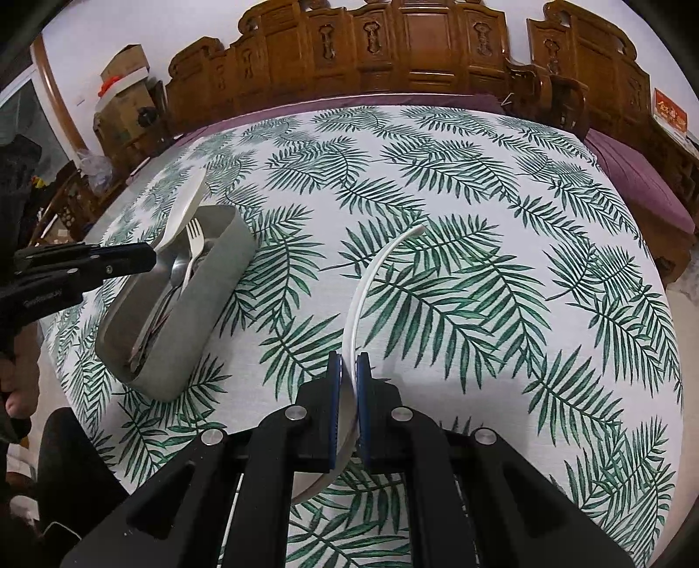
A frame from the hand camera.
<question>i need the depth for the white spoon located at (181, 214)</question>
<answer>0.164 m</answer>
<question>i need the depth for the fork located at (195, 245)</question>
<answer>0.290 m</answer>
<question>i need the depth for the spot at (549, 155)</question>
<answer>0.318 m</answer>
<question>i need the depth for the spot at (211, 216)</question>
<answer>0.281 m</answer>
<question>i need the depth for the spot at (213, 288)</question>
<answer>0.230 m</answer>
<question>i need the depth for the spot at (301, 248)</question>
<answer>0.275 m</answer>
